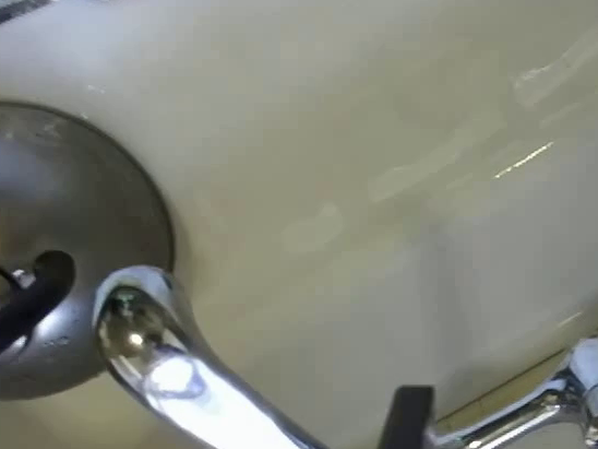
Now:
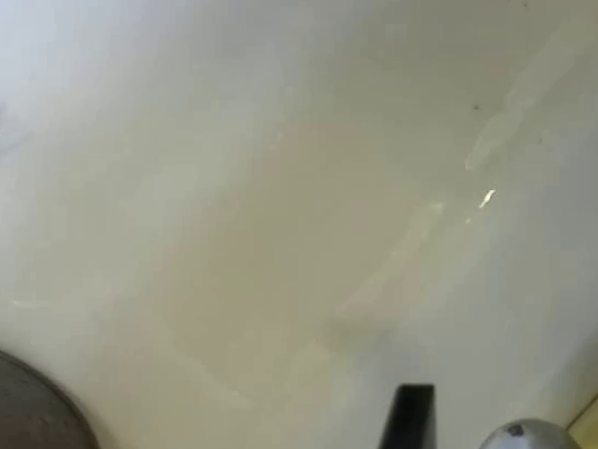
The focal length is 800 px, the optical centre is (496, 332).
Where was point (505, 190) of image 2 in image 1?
[568, 139]
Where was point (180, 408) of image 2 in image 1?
[250, 233]
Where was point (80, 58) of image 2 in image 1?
out of view
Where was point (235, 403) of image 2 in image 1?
[296, 243]
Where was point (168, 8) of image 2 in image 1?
out of view
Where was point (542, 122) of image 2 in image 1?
out of view
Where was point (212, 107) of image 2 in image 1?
out of view
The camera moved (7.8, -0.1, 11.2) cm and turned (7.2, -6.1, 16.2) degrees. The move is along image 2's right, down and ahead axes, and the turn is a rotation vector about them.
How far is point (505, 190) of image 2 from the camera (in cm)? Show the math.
Same point in image 1: (568, 139)
Lens distortion: small
Corrected for the turn = (568, 139) rotated by (-7.2, 6.1, -16.2) degrees = (609, 216)
Disparity in x = 609 - 505 = 104 px
Pixels from centre = 609 - 496 = 113 px
Depth = (focal length · move right - pixels from centre · move ahead) / disparity = (800 · 7.8 - 113 · 11.2) / 104 = (6240 - 1265.6) / 104 = 4974.4 / 104 = 47.8 cm
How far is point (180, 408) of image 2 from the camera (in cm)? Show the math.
Same point in image 1: (250, 233)
Lens distortion: small
Corrected for the turn = (250, 233) rotated by (-7.2, 6.1, -16.2) degrees = (337, 393)
Disparity in x = 337 - 180 = 157 px
Pixels from centre = 337 - 496 = -159 px
Depth = (focal length · move right - pixels from centre · move ahead) / disparity = (800 · 7.8 - (-159) · 11.2) / 157 = (6240 - (-1780.8)) / 157 = 8020.8 / 157 = 51.1 cm
